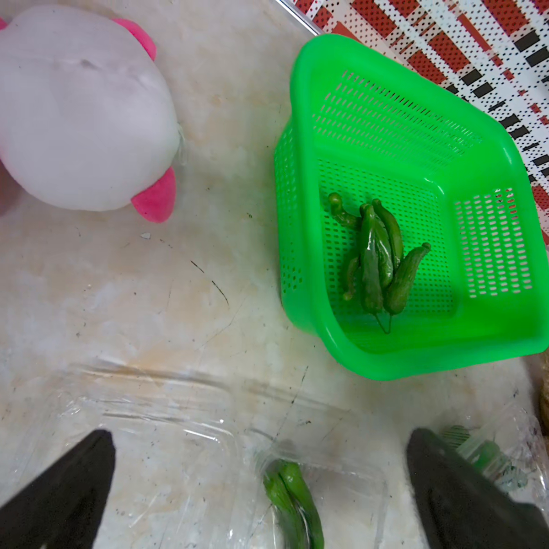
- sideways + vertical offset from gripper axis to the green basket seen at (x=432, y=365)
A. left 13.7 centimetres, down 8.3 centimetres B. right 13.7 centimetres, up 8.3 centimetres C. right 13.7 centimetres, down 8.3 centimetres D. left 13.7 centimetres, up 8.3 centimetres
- C.
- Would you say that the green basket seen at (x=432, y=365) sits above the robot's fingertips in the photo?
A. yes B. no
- A.
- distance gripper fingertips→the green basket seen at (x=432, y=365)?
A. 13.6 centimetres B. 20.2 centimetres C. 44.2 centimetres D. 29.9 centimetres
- B.
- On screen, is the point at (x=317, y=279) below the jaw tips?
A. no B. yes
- A.
